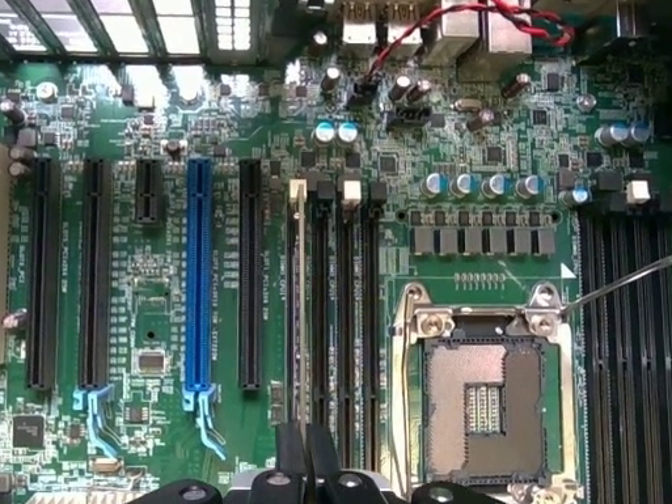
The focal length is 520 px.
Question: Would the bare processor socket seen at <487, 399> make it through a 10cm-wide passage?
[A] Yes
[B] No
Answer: [A]

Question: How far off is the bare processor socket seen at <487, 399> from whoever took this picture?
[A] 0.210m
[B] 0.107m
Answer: [A]

